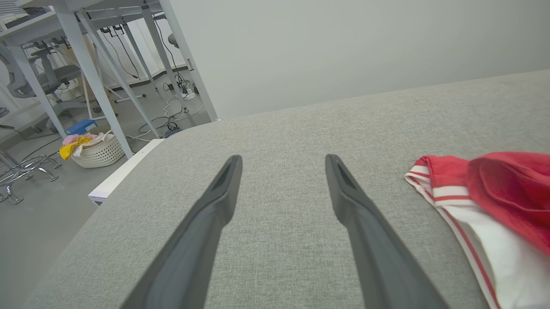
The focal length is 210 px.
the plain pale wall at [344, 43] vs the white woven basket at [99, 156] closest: plain pale wall
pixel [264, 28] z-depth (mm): 560
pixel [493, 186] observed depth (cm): 15.5
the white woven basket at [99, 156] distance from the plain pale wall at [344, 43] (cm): 132.8
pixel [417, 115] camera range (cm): 30.1
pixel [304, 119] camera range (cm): 37.1
